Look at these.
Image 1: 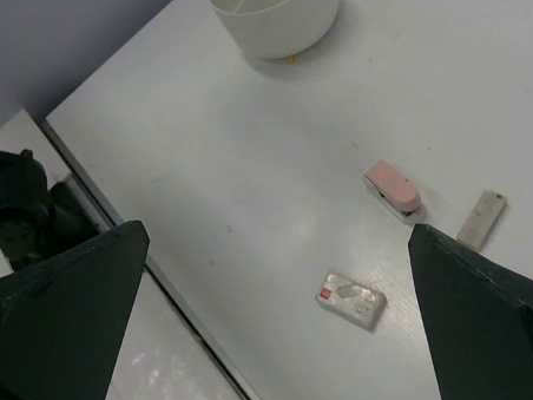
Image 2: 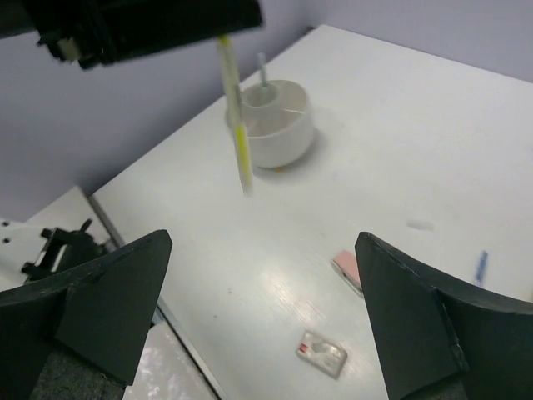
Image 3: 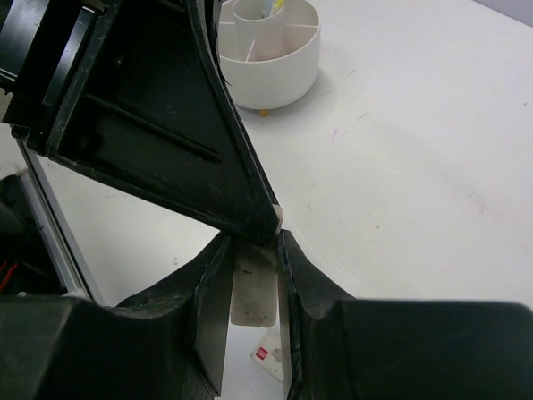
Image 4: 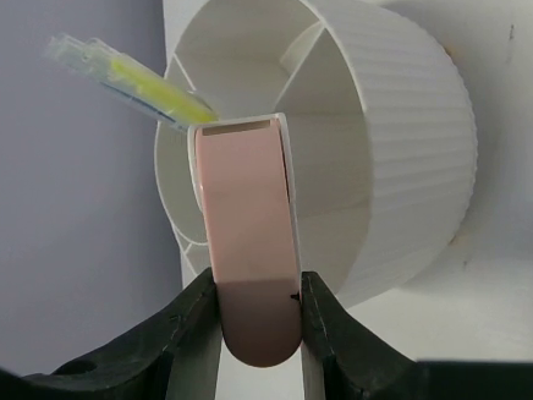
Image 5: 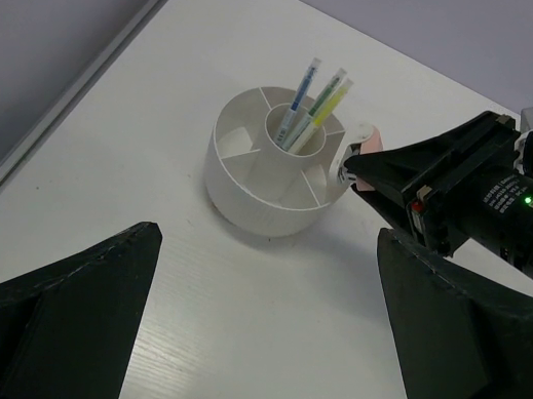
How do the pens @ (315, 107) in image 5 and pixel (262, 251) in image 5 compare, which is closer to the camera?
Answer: The pens @ (315, 107) in image 5 is closest.
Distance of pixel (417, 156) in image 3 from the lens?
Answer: 0.420 m, roughly.
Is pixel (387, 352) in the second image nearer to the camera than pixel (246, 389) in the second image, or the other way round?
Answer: Looks like pixel (387, 352) in the second image.
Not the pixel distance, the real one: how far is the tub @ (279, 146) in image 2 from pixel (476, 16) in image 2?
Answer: Just about 0.419 m.
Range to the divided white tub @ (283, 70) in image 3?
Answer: Maybe 0.409 m.
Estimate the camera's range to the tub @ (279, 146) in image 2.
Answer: It's about 0.527 m away.
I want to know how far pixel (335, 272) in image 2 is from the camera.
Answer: 0.451 m, roughly.
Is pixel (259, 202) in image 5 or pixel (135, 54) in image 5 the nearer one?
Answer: Pixel (259, 202) in image 5, it seems.
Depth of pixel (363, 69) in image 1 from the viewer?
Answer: Depth: 0.525 m.
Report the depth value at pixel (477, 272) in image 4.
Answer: Close to 0.228 m.
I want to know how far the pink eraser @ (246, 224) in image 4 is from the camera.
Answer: Somewhere near 0.122 m.
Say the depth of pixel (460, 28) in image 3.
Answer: Somewhere near 0.533 m.
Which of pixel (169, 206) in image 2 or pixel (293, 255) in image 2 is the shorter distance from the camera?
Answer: I'd say pixel (293, 255) in image 2.
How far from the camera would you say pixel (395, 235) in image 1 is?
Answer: About 0.427 m.
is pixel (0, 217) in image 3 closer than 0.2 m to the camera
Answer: no
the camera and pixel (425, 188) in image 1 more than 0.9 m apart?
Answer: no
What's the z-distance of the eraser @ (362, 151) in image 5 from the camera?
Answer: It's roughly 0.352 m from the lens.
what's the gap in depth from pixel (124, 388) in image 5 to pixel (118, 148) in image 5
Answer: Pixel (118, 148) in image 5 sits 0.100 m further back.
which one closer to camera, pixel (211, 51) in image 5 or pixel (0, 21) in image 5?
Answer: Pixel (0, 21) in image 5 is the nearer one.
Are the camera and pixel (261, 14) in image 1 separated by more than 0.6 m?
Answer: no
